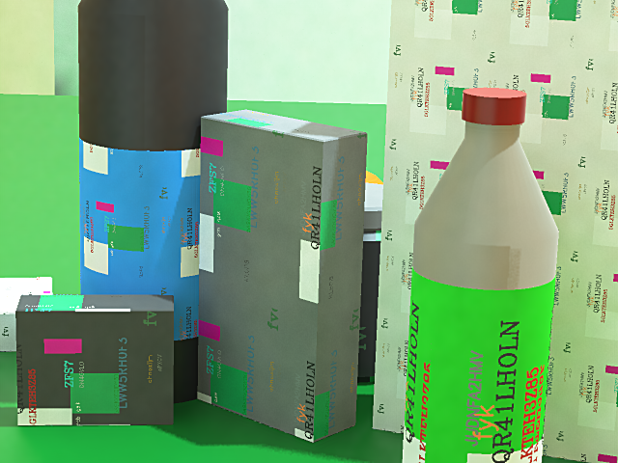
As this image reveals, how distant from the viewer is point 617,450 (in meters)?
0.796

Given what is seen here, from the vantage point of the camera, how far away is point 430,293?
687 millimetres

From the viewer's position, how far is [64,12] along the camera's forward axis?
3845 mm

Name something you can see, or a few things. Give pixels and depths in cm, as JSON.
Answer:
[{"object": "bottle", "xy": [481, 298], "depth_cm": 67.4}]

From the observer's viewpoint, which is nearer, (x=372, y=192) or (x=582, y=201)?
(x=582, y=201)

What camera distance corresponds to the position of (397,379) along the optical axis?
2.720 ft

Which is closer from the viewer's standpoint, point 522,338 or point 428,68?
point 522,338

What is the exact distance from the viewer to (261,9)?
4.127 m

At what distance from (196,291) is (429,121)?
0.588 feet

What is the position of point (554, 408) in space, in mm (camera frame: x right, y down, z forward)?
(136, 98, 802)

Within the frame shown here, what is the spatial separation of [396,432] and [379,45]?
10.426ft

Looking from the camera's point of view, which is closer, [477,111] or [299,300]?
[477,111]

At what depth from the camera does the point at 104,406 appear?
0.832 m

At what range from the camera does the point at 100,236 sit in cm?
85.1

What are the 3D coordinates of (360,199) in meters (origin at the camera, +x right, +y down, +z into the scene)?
(0.029, -0.018, 0.808)

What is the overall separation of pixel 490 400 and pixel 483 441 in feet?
0.068

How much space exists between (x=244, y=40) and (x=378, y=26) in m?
0.442

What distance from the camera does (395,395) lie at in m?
0.832
